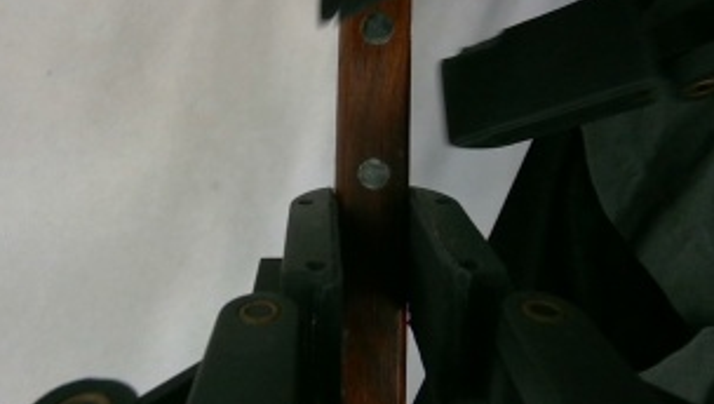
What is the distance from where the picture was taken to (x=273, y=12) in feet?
0.491

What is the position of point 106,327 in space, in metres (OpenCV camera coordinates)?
(-0.078, 0.039, 0.154)

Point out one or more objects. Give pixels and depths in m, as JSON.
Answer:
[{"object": "brown riveted wooden handle", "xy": [372, 149], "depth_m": 0.086}]

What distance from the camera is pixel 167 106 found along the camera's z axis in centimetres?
14.8

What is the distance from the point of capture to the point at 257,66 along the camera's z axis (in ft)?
0.496

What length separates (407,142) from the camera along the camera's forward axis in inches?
3.45

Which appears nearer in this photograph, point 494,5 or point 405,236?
point 405,236

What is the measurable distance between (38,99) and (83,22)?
26mm

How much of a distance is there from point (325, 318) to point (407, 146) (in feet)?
0.112

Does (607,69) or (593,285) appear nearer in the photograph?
(607,69)

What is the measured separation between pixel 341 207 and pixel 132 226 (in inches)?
3.53

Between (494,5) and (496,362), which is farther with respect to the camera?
(494,5)

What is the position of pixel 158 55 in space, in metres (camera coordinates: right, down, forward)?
(-0.058, -0.043, 0.145)

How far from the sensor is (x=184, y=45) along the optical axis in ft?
0.479

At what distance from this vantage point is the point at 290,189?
15.9 cm

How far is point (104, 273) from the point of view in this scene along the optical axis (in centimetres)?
15.1

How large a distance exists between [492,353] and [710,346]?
20.0 centimetres

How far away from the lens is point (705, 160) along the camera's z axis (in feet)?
0.745
